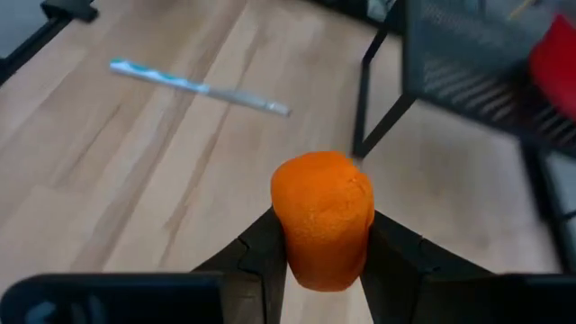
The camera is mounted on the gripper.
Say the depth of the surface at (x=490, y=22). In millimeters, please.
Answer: 385 millimeters
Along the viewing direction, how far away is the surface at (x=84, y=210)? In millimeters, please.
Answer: 273 millimeters
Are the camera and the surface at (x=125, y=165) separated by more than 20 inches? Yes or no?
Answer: No
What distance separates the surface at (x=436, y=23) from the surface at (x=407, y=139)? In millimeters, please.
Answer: 159 millimeters
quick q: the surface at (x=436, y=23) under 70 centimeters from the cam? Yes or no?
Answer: Yes
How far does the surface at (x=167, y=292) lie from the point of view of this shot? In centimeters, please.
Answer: 3.5 centimeters
